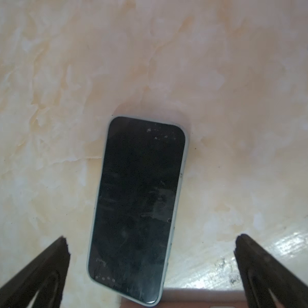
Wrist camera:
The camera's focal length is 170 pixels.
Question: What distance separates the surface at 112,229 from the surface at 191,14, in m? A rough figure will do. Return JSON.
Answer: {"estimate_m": 0.19}

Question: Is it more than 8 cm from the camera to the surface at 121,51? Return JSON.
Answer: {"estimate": true}

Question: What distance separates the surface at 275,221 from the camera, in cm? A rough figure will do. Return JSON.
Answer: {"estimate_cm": 14}

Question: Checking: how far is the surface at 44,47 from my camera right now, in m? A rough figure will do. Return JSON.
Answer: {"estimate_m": 0.18}

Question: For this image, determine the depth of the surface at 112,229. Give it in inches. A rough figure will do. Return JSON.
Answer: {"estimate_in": 6}

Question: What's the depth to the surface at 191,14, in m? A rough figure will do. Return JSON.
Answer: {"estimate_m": 0.14}

